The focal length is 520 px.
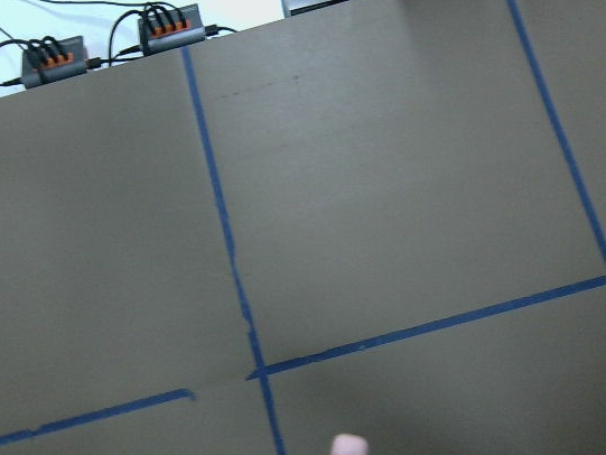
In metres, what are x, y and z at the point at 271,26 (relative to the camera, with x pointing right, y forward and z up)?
(-0.039, 0.634, 0.248)

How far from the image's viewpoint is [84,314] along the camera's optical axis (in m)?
0.59

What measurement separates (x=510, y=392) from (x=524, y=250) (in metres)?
0.15

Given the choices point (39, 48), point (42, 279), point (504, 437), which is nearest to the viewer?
point (504, 437)

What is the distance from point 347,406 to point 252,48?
431mm

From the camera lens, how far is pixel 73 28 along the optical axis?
76.1 centimetres

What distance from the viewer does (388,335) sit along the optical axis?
573 mm

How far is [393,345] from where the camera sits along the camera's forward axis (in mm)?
571

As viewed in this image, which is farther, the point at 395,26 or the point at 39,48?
the point at 39,48

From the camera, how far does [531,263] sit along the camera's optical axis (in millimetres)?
578

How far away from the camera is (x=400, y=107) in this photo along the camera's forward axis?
0.61 m

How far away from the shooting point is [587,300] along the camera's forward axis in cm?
57.0

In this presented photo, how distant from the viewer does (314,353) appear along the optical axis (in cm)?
57.3

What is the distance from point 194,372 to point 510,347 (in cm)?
34.6

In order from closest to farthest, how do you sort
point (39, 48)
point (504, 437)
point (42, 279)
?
1. point (504, 437)
2. point (42, 279)
3. point (39, 48)

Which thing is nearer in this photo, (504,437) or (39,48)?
(504,437)

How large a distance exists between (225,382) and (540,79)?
0.50m

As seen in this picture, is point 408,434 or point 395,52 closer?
point 408,434

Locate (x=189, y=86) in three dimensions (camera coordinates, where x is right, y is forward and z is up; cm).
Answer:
(-13.8, 62.6, 17.2)

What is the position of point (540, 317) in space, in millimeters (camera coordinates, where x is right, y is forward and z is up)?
(257, 570, -98)

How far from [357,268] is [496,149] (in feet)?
0.69

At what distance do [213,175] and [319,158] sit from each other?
12.7 centimetres

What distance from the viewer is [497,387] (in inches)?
22.08
